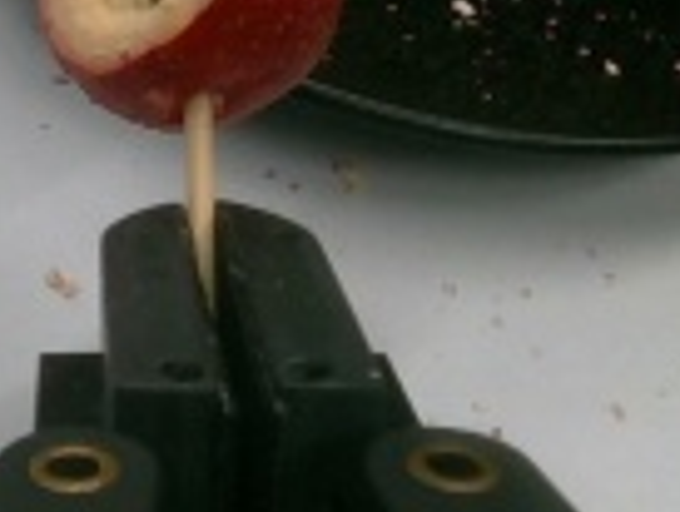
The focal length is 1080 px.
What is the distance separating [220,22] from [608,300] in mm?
125

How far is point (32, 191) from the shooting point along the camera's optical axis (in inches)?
6.79

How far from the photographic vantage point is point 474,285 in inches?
7.43

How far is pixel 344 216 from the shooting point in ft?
0.622

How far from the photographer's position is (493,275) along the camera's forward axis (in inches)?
7.54

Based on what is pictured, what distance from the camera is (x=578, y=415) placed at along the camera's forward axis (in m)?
0.179

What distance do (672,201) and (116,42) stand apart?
5.79 inches

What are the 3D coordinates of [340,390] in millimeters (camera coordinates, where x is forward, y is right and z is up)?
(77, 0, -9)

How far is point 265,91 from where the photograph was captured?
9.2cm

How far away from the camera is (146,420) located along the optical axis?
7.7cm

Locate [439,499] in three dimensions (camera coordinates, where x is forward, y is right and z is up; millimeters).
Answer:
(70, 6, -15)

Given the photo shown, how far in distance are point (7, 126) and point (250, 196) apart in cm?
4.4

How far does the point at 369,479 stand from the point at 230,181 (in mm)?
121

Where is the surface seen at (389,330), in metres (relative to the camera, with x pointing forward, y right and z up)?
(0.177, 0.007, -0.012)

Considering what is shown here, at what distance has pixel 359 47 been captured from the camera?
7.75 inches

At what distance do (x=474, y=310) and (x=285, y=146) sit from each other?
0.043m

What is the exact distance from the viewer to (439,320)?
7.17 inches

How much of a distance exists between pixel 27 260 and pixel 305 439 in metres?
0.099
